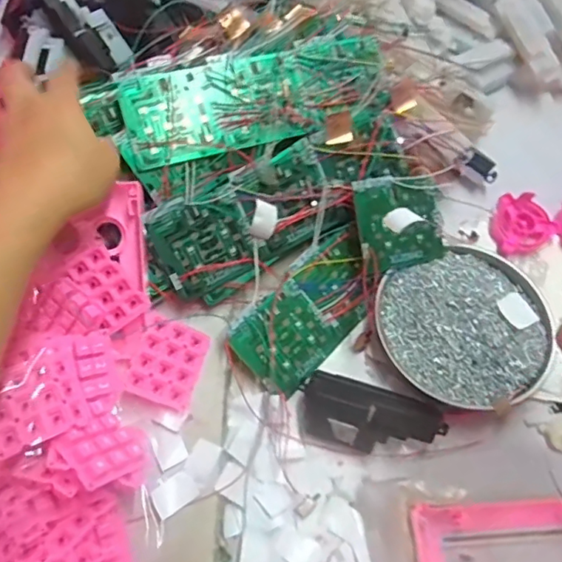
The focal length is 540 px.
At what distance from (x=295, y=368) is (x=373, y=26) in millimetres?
310

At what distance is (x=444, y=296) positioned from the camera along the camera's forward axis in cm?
43.6

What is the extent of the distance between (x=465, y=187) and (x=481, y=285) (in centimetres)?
10.9

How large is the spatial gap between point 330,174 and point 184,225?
4.91 inches

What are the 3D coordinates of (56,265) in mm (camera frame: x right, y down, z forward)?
(-168, -12, 403)

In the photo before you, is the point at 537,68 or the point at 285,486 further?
the point at 537,68

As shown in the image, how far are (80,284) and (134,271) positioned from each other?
0.125ft

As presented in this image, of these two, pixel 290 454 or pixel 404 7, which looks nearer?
pixel 290 454

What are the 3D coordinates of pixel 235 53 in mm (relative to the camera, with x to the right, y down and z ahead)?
(-36, -179, 418)

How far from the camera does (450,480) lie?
16.13 inches

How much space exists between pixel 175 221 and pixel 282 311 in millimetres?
107

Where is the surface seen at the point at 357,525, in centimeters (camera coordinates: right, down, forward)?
(5.2, 16.7, 37.7)

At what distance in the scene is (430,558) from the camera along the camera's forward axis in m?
0.34

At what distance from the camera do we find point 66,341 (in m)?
0.37

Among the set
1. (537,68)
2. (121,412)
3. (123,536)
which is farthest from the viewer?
(537,68)

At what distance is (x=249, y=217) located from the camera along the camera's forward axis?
1.352 feet

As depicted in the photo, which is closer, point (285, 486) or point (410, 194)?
point (285, 486)

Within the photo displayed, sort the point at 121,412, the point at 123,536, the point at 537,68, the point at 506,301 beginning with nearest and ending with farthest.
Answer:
the point at 123,536 → the point at 121,412 → the point at 506,301 → the point at 537,68

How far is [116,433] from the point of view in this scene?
357mm

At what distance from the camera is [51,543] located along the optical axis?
1.080 ft

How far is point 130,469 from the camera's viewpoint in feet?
1.14

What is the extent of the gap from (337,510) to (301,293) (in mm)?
158

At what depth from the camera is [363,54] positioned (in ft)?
1.44
